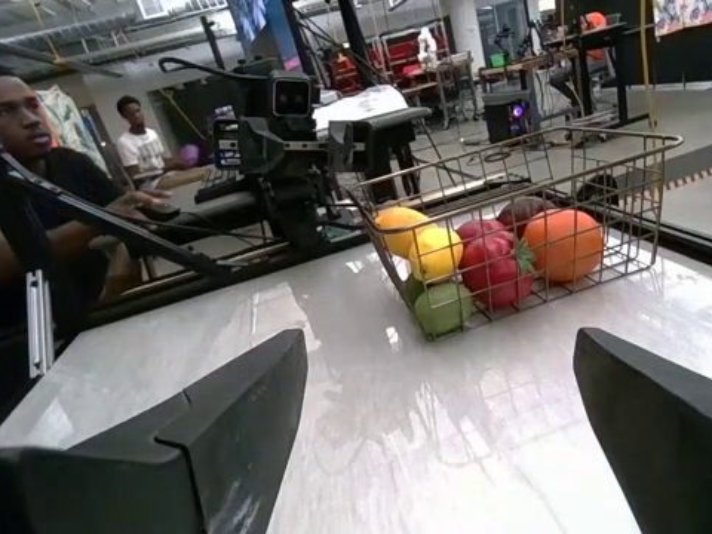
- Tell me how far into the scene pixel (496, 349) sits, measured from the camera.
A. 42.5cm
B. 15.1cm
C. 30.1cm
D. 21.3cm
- A. 42.5cm
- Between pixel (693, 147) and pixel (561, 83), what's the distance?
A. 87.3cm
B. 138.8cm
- B. 138.8cm
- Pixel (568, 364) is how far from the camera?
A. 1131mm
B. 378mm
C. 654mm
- B. 378mm
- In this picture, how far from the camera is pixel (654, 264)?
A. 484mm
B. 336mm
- A. 484mm
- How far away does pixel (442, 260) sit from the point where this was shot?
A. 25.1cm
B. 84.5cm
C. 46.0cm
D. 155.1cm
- C. 46.0cm
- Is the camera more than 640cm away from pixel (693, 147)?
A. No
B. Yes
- A. No
